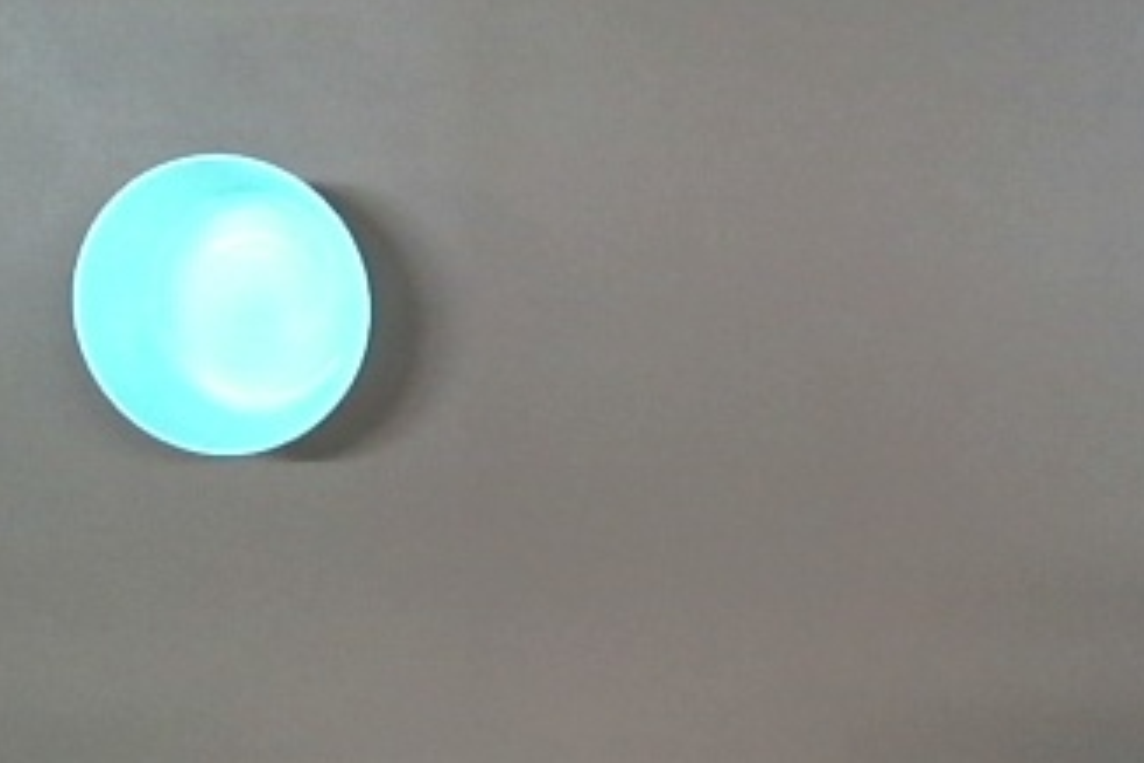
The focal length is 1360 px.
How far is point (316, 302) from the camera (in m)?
0.579
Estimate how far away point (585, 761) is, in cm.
61.0
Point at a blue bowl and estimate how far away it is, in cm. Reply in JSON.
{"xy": [222, 299], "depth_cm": 57.9}
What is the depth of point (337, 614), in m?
0.602
